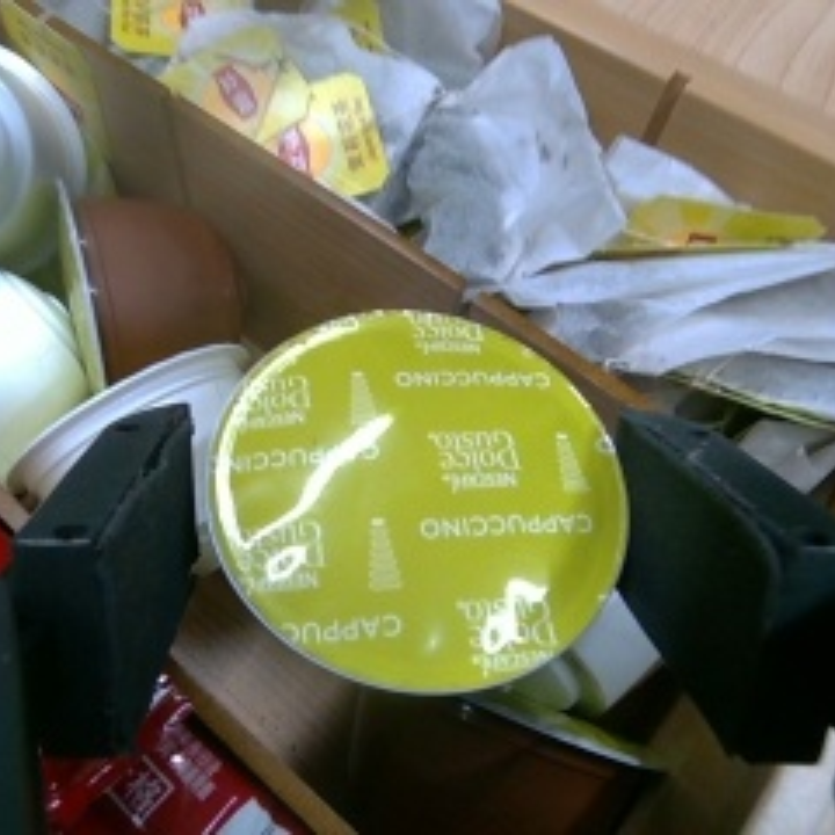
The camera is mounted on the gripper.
The yellow-green lid appears at a camera distance of 0.081 m.
Measured across, the yellow-green lid comes to 0.046 m.
